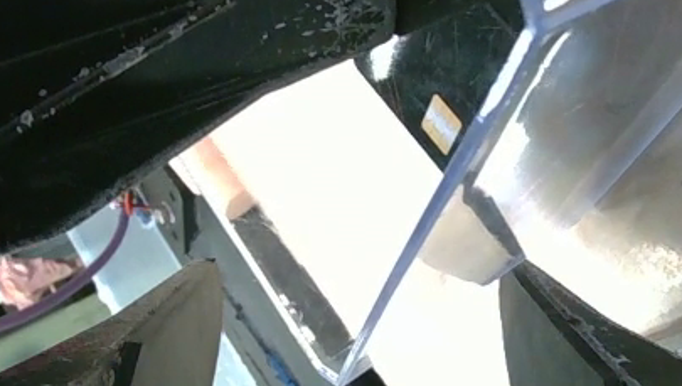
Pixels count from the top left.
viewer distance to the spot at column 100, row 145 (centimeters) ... 12
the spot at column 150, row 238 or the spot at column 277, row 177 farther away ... spot at column 150, row 238
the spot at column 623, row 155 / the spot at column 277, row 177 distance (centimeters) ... 17
